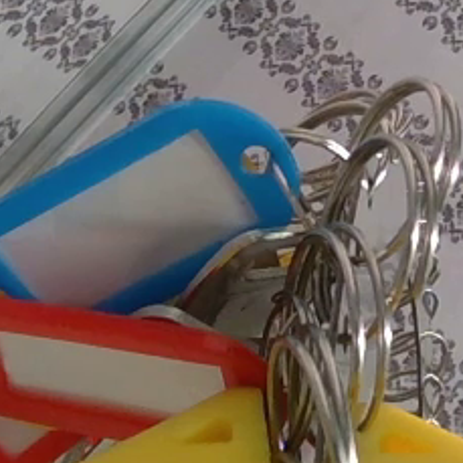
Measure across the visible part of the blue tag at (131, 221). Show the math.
Physical size ≈ 4.4 cm
Edge pixels: (6, 294), (281, 135)
Apparent size = √((281 − 6)² + (294 − 135)²) = 318 px
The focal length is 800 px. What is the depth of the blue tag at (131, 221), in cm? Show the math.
Depth = focal length × physical size / apparent size = 800 × 4.4 / 318 = 11.1 cm
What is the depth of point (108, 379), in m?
0.102
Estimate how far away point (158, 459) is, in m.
0.075
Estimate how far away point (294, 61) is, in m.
0.786
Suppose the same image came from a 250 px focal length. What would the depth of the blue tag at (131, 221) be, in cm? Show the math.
Depth = focal length × physical size / apparent size = 250 × 4.4 / 318 = 3.5 cm
